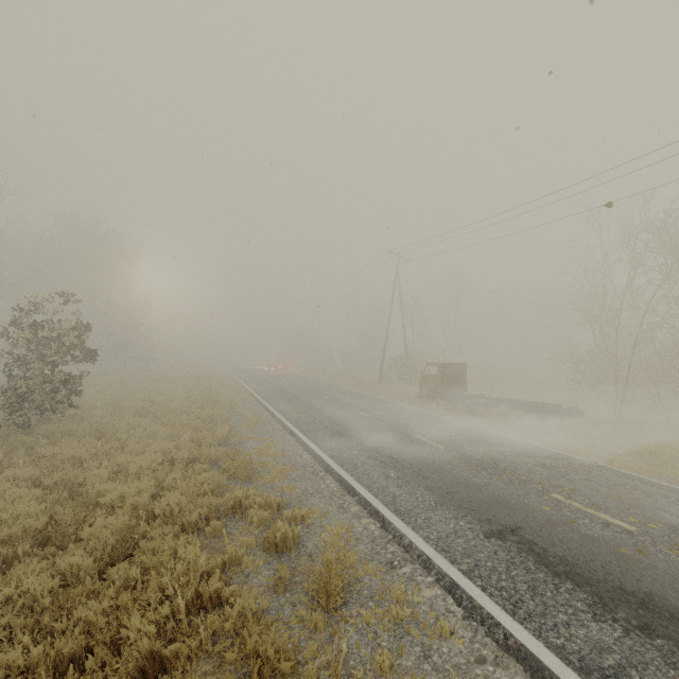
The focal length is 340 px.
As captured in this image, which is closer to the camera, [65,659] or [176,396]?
[65,659]

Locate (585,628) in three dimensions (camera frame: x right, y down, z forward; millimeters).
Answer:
(2799, 3295, 3869)

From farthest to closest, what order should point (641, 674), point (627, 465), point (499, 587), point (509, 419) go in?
point (509, 419)
point (627, 465)
point (499, 587)
point (641, 674)

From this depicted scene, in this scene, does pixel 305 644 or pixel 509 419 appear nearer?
pixel 305 644

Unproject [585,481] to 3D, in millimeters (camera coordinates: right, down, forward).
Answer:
(5878, 3390, 8125)

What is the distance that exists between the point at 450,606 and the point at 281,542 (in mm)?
2623

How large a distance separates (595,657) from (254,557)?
4409 mm

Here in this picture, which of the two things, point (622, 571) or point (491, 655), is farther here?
point (622, 571)

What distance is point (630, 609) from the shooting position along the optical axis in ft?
13.5

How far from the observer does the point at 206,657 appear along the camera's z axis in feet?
12.0

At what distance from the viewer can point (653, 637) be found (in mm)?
3742

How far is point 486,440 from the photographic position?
11617 mm

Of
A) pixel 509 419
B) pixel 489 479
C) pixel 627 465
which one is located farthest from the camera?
pixel 509 419

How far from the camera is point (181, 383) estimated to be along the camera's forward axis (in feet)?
83.2

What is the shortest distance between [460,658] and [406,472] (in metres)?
4.81

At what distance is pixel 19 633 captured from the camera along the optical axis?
12.1 ft

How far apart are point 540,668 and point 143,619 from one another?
165 inches

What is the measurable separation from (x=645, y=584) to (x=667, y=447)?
8.04m

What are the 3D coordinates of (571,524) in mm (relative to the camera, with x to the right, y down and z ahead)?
(4124, 3293, 6039)

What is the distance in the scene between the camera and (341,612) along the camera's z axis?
3949mm

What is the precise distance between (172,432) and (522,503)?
1041 centimetres

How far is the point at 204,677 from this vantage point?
3.44 m
